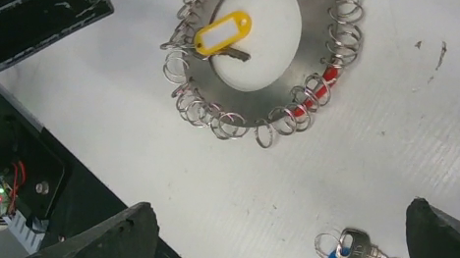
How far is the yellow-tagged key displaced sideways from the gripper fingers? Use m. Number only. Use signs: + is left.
0.042

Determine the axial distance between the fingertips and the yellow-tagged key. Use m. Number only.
0.212

